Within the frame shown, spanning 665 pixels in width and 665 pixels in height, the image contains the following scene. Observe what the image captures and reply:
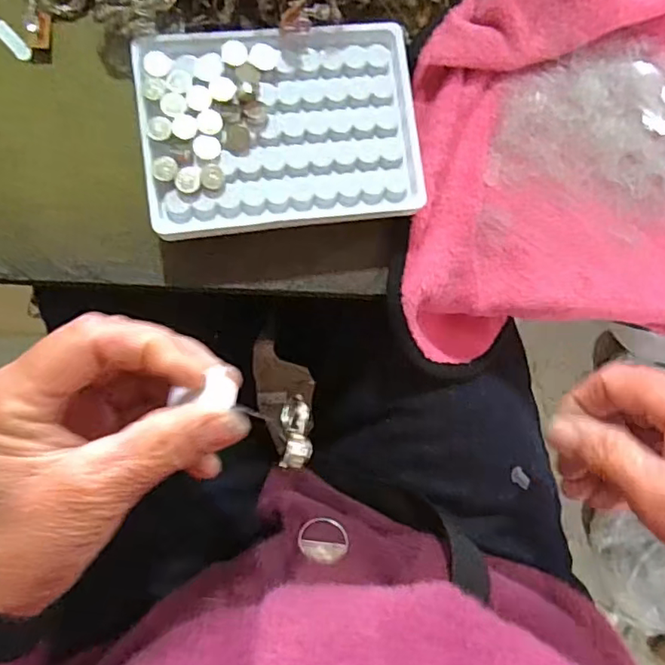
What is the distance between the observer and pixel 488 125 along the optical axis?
1.021 ft

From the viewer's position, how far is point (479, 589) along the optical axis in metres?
0.315

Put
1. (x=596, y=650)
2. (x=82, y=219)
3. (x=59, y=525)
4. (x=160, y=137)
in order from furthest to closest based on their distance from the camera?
(x=596, y=650)
(x=82, y=219)
(x=160, y=137)
(x=59, y=525)

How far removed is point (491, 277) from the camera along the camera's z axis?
306 millimetres

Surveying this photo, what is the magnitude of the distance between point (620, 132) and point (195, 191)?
0.230 metres

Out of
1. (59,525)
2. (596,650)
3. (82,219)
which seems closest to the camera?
(59,525)

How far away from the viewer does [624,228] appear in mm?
320

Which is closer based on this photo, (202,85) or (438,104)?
(202,85)

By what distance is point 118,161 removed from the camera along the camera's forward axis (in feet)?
0.992

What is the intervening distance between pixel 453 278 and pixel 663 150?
0.458 feet

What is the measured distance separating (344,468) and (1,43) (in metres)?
0.310

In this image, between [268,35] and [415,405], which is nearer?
[268,35]

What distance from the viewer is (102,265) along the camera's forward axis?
28.8cm

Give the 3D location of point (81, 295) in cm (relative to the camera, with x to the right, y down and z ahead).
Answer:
(-17.7, -2.6, 40.9)

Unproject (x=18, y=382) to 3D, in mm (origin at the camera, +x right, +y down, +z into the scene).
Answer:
(-114, 18, 210)

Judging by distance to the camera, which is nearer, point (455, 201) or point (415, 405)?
point (455, 201)

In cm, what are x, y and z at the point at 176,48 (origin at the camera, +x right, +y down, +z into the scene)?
(-7.3, -13.2, 27.1)

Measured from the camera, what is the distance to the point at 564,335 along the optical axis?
1069mm

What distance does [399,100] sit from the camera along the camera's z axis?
28.6 cm

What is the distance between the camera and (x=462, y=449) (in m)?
0.357

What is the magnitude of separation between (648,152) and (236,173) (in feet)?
0.732

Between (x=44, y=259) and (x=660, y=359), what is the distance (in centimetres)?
95.8

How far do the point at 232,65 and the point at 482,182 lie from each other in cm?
13.9
